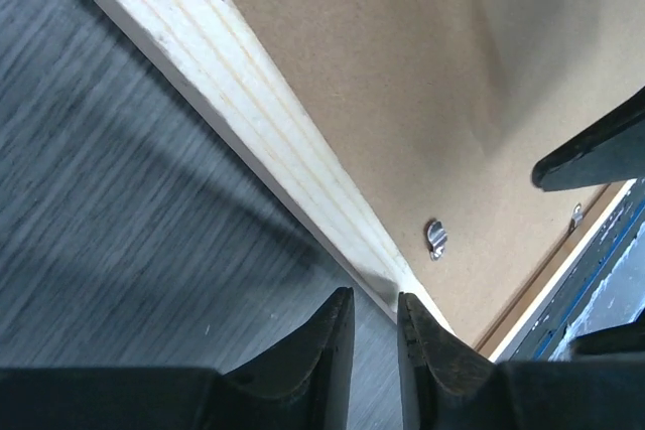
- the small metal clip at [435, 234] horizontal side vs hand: right
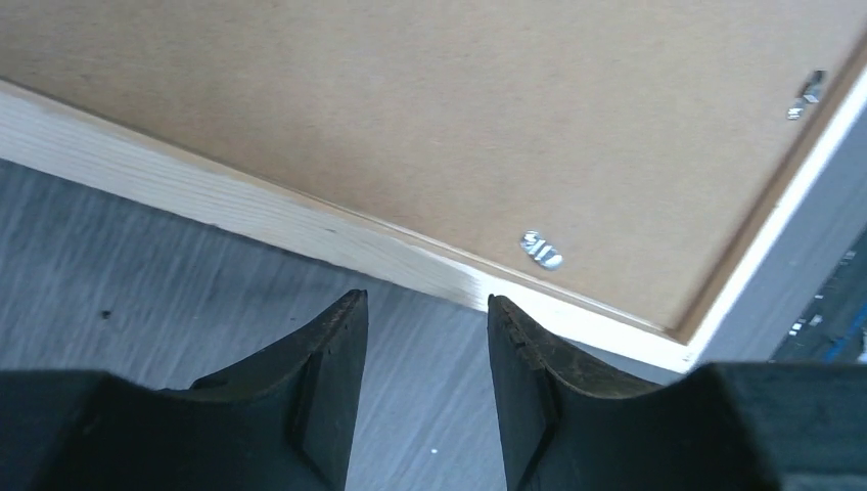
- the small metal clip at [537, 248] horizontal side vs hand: right
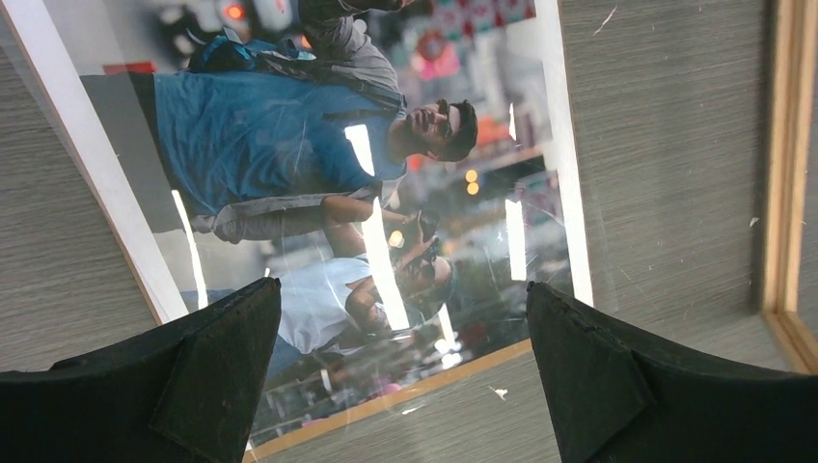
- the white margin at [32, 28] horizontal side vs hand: left
